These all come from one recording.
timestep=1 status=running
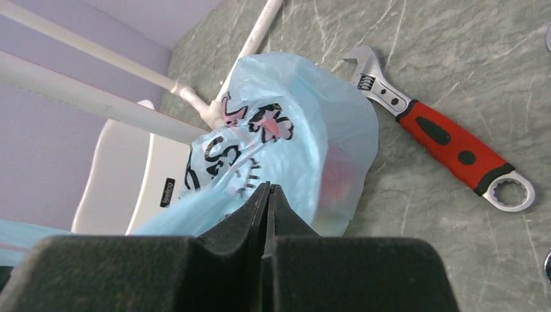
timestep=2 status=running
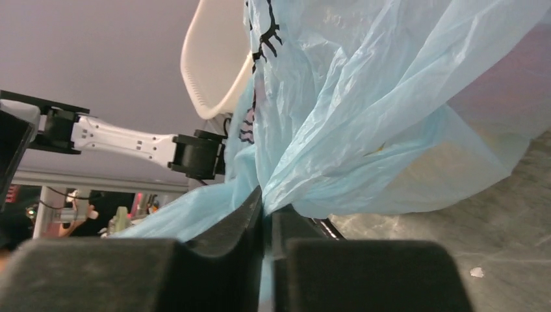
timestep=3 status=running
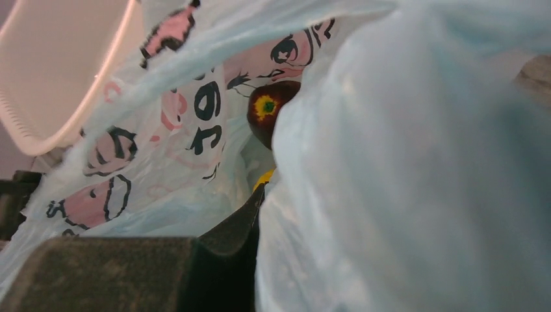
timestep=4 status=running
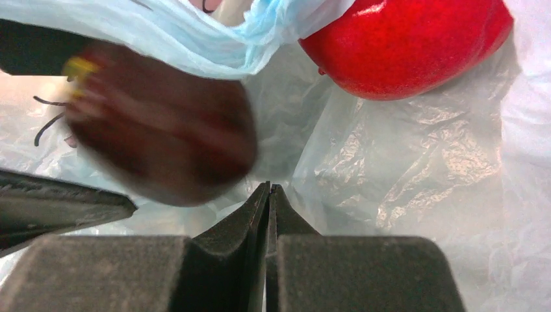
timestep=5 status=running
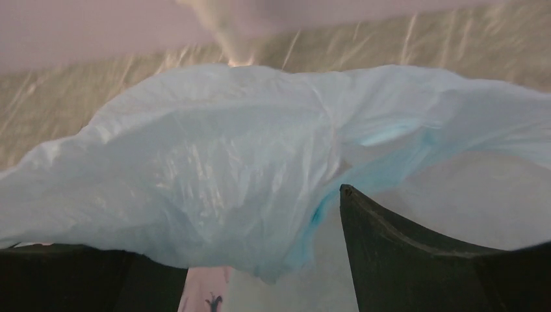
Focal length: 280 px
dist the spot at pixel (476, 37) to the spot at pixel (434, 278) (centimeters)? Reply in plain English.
The Euclidean distance from the spot at pixel (476, 37) to the spot at pixel (434, 278) measures 37.4 centimetres.
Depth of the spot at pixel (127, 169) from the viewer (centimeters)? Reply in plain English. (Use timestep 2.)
From the lens, the spot at pixel (127, 169) is about 78.4 centimetres away.
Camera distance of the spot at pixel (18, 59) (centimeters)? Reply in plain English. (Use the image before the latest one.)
The camera depth at the spot at pixel (18, 59) is 14.1 centimetres.
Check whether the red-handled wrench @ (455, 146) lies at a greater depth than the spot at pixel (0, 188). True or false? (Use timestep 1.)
false
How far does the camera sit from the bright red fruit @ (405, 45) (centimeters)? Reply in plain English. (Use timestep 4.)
The distance from the camera to the bright red fruit @ (405, 45) comes out to 9.0 centimetres.
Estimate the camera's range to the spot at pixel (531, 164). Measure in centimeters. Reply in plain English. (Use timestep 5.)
Seen from the camera, the spot at pixel (531, 164) lies at a depth of 26.4 centimetres.
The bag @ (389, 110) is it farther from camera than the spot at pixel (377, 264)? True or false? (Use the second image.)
true
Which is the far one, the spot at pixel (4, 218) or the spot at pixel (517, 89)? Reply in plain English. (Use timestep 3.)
Of the two, the spot at pixel (4, 218) and the spot at pixel (517, 89), the farther is the spot at pixel (4, 218).
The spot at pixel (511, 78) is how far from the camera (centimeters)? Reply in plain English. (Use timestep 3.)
The spot at pixel (511, 78) is at a depth of 23.8 centimetres.
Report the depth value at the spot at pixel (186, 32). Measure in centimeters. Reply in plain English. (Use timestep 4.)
The photo places the spot at pixel (186, 32) at a depth of 9.7 centimetres.
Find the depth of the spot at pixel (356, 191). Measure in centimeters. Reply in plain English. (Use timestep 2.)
The spot at pixel (356, 191) lies at roughly 13.6 centimetres from the camera.
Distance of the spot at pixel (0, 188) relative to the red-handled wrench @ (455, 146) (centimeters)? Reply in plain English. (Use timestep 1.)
Measured in 3D, the distance from the red-handled wrench @ (455, 146) to the spot at pixel (0, 188) is 83.4 centimetres.
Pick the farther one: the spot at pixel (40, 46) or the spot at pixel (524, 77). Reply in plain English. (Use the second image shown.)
Looking at the spot at pixel (40, 46) and the spot at pixel (524, 77), the one further back is the spot at pixel (40, 46).
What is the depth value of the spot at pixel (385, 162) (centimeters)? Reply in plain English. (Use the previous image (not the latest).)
The spot at pixel (385, 162) sits 13.6 centimetres from the camera.
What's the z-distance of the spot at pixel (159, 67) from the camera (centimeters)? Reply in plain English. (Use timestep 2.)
The spot at pixel (159, 67) lies at roughly 70.4 centimetres from the camera.
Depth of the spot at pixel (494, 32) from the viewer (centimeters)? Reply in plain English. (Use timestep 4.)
The z-distance from the camera to the spot at pixel (494, 32) is 9.4 centimetres.
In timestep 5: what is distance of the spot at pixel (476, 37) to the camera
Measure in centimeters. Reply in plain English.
From the lens, the spot at pixel (476, 37) is about 32.8 centimetres away.
